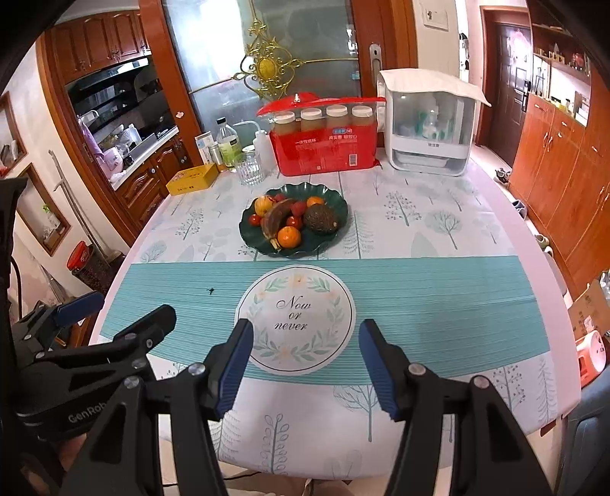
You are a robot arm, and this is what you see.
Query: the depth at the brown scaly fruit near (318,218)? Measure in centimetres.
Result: Depth: 43.7 centimetres.
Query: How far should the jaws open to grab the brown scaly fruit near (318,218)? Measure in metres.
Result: That'd be about 0.063 metres.
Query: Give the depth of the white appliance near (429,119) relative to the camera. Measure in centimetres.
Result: Approximately 47.2 centimetres.
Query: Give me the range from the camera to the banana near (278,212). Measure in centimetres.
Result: I'd say 47.8 centimetres.
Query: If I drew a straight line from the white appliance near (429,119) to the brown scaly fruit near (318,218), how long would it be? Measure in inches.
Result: roughly 16.8 inches
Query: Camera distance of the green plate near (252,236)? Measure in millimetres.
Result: 492 millimetres from the camera.
